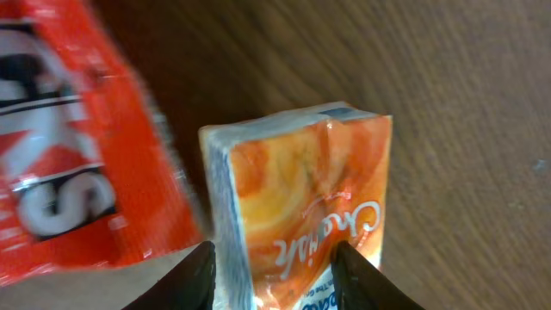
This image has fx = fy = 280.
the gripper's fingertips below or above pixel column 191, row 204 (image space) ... Below.
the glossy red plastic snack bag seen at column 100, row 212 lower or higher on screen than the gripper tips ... Higher.
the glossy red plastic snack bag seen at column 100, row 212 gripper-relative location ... Left by 4.8 centimeters / up by 2.4 centimeters / back by 0.8 centimeters.
